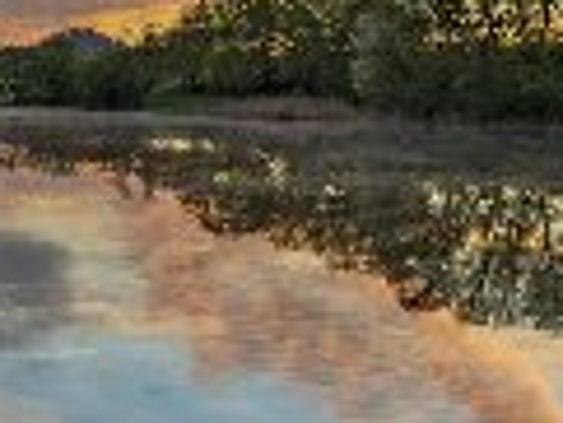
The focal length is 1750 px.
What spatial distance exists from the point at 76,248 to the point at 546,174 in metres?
21.5

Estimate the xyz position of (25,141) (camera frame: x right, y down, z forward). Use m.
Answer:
(-9.83, -2.67, 66.73)

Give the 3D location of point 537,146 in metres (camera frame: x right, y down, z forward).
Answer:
(8.49, -2.23, 61.41)

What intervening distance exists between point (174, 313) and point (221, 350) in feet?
7.13

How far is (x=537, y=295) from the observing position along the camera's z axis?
18015 millimetres

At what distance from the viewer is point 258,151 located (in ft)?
191

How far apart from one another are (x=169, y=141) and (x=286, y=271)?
48576 millimetres

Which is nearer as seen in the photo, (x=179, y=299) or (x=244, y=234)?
(x=179, y=299)

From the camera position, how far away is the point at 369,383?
12.7m

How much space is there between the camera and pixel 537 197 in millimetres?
32967

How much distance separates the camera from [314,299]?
17.2m

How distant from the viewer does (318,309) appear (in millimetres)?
16549

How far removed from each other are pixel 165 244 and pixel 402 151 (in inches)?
1344

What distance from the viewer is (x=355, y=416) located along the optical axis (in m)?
11.5

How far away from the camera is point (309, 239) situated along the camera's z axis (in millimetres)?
23943

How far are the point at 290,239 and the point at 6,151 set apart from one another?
33438 mm

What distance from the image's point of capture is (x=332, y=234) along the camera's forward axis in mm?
24626

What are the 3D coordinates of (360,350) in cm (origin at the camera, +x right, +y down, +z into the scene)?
(59, 110, 1411)

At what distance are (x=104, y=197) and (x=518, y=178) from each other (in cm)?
1084
